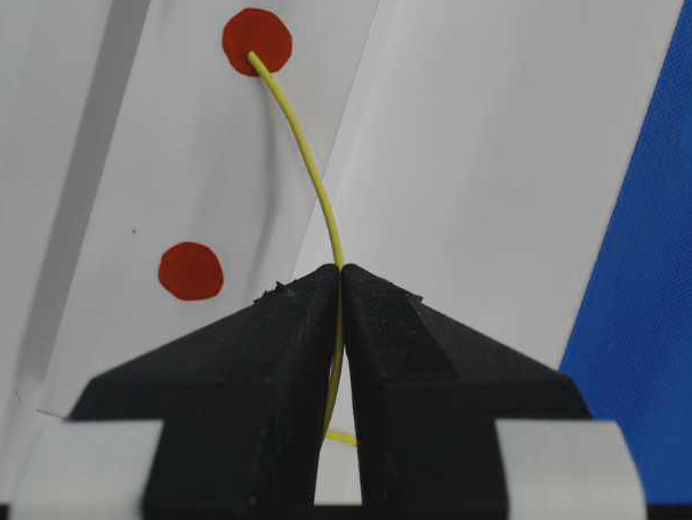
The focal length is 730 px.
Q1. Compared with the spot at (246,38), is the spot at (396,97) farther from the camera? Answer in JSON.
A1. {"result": true}

